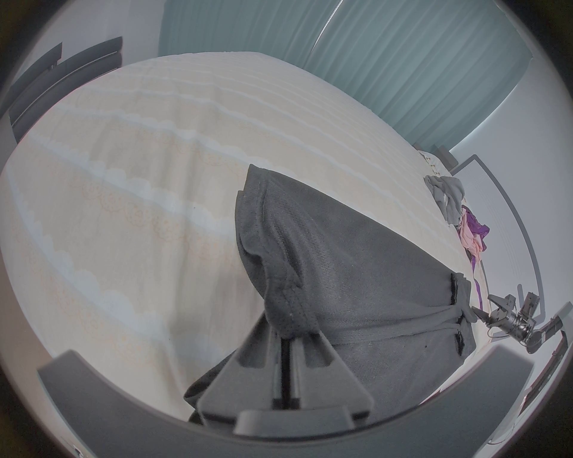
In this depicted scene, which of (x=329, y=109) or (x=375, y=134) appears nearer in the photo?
(x=329, y=109)

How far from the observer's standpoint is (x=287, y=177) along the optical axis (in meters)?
0.150

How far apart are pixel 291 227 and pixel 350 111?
58.6cm

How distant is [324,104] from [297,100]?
0.123m

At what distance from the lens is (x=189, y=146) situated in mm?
118

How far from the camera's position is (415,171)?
0.469m

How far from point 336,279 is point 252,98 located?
0.963ft

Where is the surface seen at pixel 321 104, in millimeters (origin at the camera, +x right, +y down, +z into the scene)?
(96, -336, 337)

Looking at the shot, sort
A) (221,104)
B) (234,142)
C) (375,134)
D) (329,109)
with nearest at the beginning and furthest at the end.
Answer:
(234,142), (221,104), (329,109), (375,134)

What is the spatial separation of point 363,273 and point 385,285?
40mm

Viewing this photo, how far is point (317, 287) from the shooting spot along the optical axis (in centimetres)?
11.6

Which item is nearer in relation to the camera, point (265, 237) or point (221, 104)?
point (265, 237)

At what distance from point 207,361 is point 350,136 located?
1.320 feet

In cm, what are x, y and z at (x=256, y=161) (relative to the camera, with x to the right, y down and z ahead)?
(-2.9, -6.7, 14.1)

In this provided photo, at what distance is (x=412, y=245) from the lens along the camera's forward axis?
20.4 cm

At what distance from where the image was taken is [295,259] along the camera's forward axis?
0.118 m

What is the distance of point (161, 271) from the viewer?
73mm

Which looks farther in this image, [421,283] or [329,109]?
[329,109]

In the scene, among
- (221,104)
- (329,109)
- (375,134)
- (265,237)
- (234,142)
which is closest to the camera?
(265,237)

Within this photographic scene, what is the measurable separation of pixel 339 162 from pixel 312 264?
0.162 m

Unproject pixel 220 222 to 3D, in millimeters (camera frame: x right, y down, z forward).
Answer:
(-45, -5, 102)

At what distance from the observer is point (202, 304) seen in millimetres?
76

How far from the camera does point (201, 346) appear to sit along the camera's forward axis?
0.065 meters
